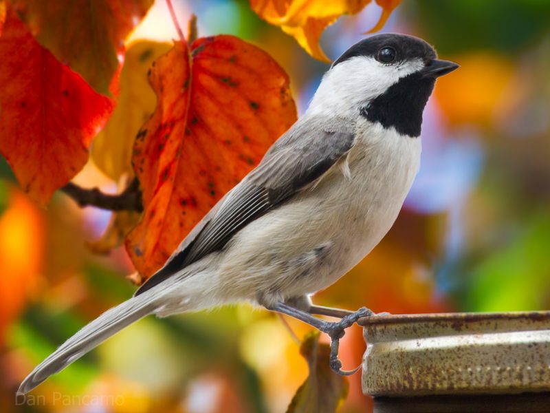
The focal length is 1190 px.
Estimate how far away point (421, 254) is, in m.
0.34
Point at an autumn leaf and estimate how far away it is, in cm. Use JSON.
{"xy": [203, 137], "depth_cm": 23.6}
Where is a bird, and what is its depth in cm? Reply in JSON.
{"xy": [299, 202], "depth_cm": 27.0}
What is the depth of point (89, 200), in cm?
26.4
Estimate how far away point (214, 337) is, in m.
0.35
